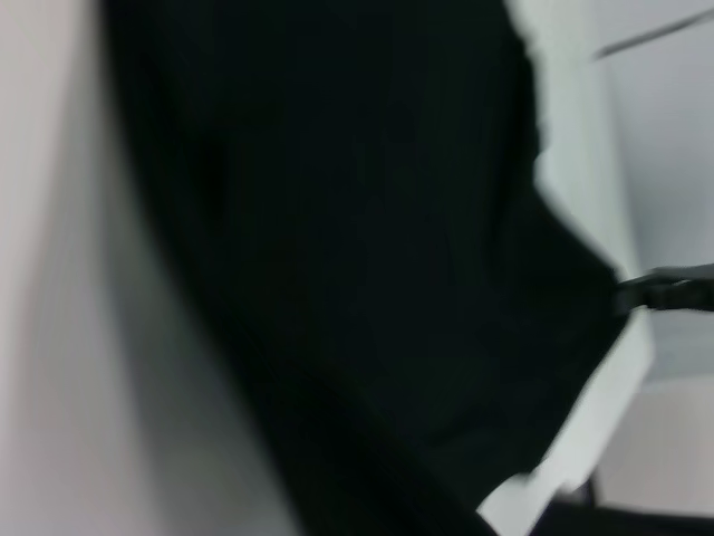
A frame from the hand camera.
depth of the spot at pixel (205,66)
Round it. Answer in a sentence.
The camera sees the spot at pixel (205,66) at a depth of 24 centimeters.
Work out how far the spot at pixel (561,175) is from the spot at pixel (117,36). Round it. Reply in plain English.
Straight-line distance, the spot at pixel (561,175) to the spot at pixel (117,36): 46 centimeters.
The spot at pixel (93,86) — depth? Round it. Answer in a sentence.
In this image, the depth of the spot at pixel (93,86) is roughly 21 centimeters.
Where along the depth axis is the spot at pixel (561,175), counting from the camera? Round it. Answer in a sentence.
From the lens, the spot at pixel (561,175) is about 60 centimeters away.
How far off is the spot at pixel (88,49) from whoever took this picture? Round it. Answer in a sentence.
In camera coordinates, the spot at pixel (88,49) has a depth of 21 centimeters.
